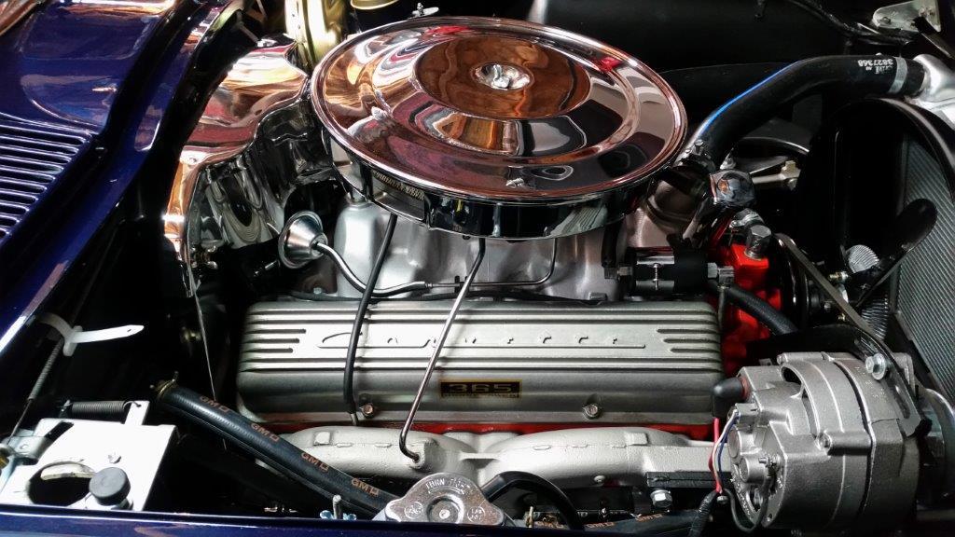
| est. distance the silver engine casting near (486,362) to point (136,94) | 0.45 metres |
| the metal rod near (438,353) z-depth | 0.97 metres |
| the silver engine casting near (486,362) camera distance | 1.00 metres |
| the alternator compared to the air cleaner lid, nearer | the alternator |
| the radiator hose near (793,89) distance from viewpoint | 1.11 metres |
| depth reading for point (339,353) | 1.00 metres |
